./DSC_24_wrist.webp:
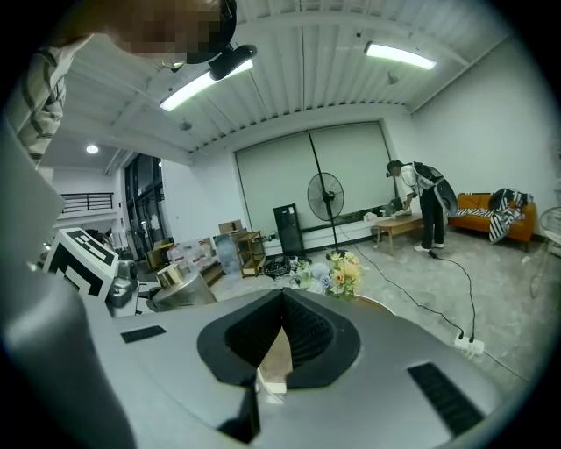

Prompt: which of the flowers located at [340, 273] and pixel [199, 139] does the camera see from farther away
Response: pixel [199, 139]

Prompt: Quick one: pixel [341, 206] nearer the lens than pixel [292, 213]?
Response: yes

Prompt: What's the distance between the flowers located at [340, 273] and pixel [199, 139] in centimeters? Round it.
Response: 324

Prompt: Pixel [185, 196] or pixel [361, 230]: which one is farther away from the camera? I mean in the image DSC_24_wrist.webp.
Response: pixel [185, 196]

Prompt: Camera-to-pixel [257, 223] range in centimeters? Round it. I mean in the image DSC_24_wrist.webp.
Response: 284

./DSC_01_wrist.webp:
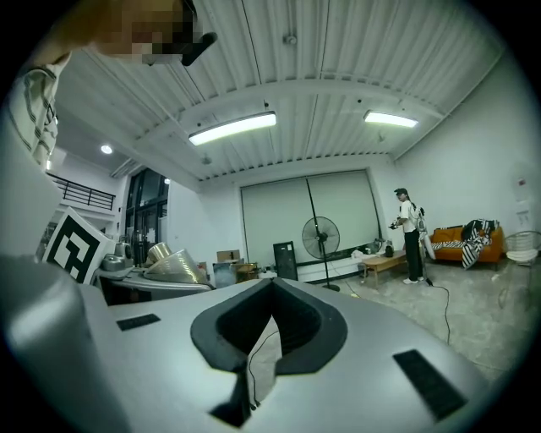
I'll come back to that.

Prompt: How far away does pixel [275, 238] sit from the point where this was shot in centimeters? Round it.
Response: 288

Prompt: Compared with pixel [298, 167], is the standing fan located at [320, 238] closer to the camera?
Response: yes

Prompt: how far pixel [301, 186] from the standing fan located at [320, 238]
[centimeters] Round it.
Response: 140

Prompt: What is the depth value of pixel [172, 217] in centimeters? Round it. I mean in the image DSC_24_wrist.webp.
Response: 296

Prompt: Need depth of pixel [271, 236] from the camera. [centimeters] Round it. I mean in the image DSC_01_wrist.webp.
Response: 290

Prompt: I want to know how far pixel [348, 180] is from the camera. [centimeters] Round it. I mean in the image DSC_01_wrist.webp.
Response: 291

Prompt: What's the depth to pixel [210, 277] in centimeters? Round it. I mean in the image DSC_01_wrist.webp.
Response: 271

